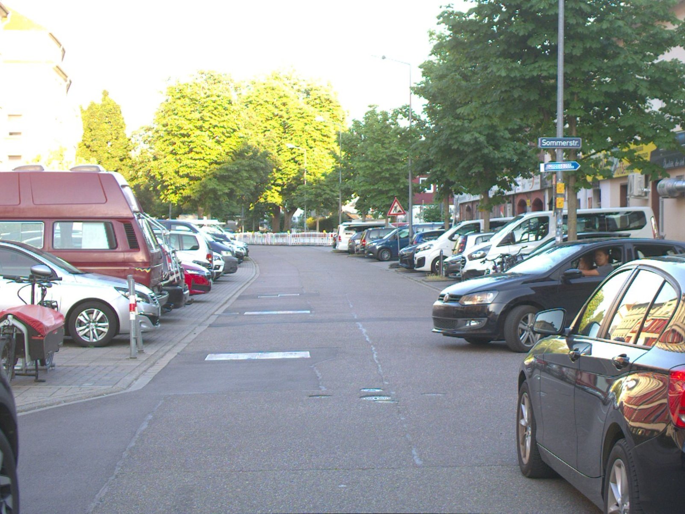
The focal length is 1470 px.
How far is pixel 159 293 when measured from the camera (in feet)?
66.7

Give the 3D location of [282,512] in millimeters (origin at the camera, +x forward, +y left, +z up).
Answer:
(8084, 332, -1394)

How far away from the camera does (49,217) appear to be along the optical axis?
2241cm

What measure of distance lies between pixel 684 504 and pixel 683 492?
1.8 inches

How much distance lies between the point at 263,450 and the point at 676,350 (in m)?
4.80

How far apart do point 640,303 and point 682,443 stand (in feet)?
5.13

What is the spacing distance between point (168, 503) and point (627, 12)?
2468 cm

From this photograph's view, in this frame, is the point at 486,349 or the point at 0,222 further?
the point at 0,222

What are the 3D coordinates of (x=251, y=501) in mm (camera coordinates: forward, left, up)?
(8352, 516, -1378)

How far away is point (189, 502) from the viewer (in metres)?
8.34

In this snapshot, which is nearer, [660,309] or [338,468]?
[660,309]

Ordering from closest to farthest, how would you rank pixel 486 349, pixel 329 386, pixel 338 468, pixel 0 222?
pixel 338 468 → pixel 329 386 → pixel 486 349 → pixel 0 222

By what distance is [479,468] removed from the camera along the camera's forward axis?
31.3 ft

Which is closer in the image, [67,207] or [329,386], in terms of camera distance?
[329,386]

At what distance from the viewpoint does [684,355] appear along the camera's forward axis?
19.4 ft

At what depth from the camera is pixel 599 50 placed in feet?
99.7

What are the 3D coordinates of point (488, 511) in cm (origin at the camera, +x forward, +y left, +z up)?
(806, -80, -139)

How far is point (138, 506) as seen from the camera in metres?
8.21

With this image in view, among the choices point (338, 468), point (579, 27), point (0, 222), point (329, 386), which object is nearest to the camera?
point (338, 468)

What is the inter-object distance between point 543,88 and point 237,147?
48.3m

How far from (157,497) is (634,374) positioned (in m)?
3.45

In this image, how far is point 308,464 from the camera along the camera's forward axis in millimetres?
9695

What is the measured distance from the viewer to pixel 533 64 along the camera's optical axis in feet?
97.3
